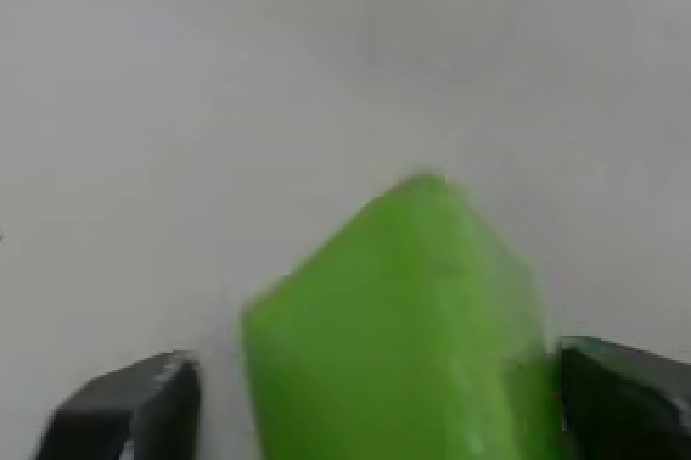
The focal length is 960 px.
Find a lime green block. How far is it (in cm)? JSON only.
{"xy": [400, 363], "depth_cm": 8.1}
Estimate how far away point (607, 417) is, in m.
0.082
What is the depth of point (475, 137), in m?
0.110
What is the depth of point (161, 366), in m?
0.094
